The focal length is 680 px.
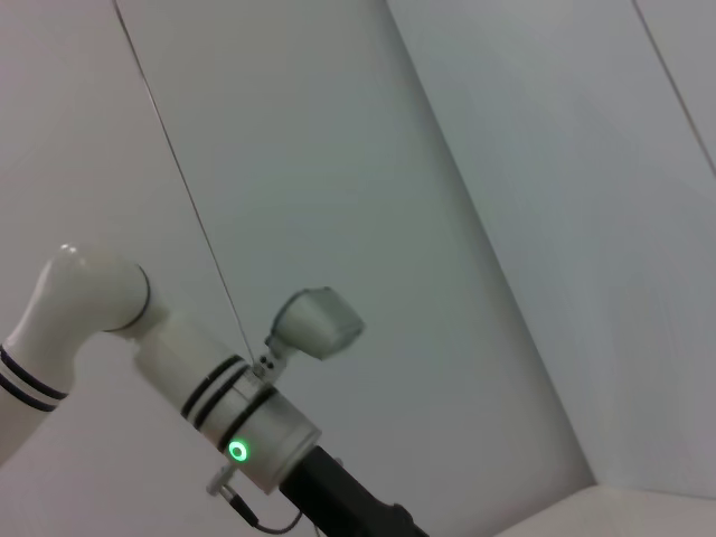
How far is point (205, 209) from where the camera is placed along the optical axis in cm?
94.0

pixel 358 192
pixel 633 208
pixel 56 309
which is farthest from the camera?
pixel 358 192

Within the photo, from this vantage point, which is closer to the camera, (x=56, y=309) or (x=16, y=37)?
(x=56, y=309)

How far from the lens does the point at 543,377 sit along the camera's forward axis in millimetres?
981

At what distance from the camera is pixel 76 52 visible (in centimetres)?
94.8

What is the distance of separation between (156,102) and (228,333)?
1.126ft

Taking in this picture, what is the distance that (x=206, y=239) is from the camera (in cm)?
93.2

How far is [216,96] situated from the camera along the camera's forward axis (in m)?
0.979

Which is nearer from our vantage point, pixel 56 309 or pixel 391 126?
pixel 56 309

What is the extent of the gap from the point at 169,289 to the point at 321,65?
1.329 feet

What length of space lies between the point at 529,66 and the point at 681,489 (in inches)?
20.88

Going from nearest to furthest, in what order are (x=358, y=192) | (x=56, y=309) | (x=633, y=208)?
(x=56, y=309), (x=633, y=208), (x=358, y=192)

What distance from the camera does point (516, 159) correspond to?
88.3 centimetres

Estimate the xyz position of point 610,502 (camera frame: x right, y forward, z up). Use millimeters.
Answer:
(314, 878, -299)

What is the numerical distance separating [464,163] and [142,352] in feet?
2.026

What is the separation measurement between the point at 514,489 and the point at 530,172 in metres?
0.434

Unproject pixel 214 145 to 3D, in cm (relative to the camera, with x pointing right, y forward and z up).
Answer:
(-21.5, 96.3, 17.6)

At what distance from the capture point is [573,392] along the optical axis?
0.921 m

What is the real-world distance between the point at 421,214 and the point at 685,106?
43.0 centimetres

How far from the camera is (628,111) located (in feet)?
2.307

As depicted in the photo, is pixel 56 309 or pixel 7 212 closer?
pixel 56 309

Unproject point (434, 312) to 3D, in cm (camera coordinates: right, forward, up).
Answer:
(10.0, 98.2, -6.1)

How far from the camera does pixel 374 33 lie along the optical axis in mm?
1057
